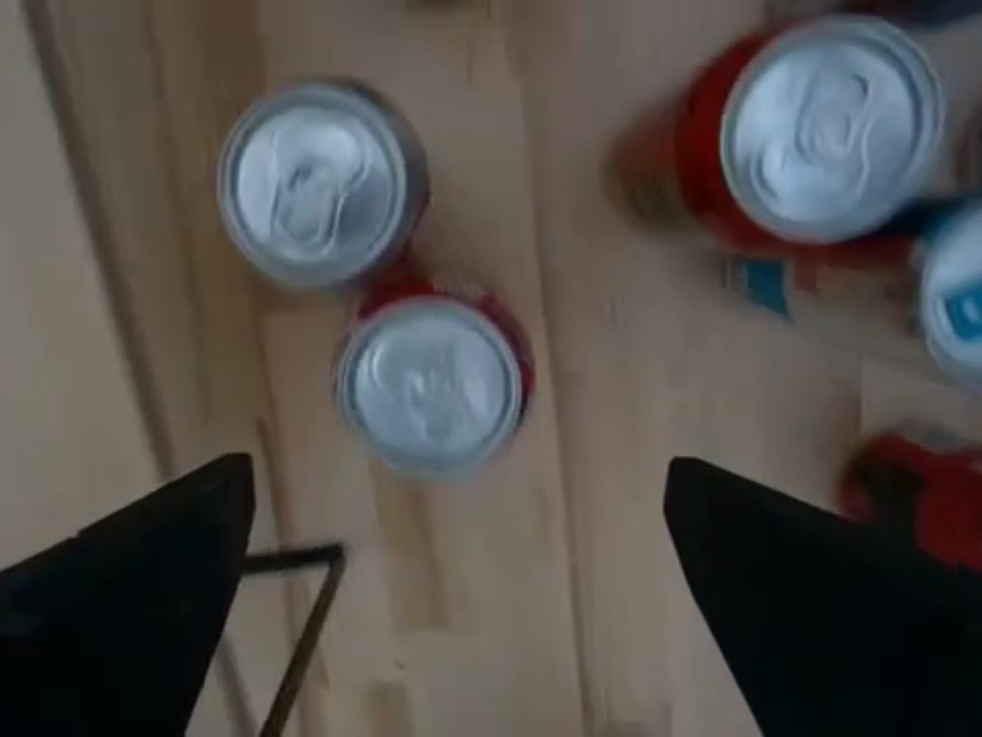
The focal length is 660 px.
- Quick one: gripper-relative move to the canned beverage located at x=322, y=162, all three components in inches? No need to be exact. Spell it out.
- left: one inch, up: two inches, forward: four inches
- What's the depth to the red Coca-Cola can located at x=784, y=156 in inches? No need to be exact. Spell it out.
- seven inches
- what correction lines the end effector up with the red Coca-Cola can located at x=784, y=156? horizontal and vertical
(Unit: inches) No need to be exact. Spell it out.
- right: three inches, up: two inches
